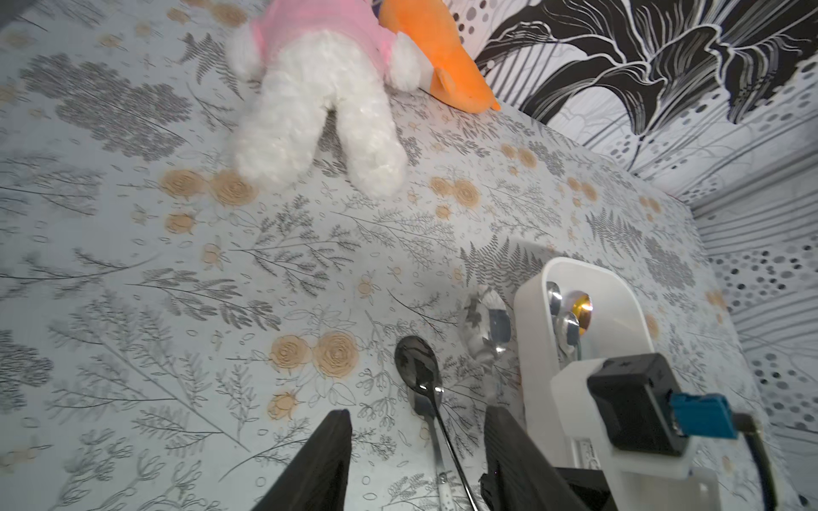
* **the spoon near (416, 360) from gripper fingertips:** 0.194 m
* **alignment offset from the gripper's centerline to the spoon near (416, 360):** right by 0.002 m, then down by 0.126 m
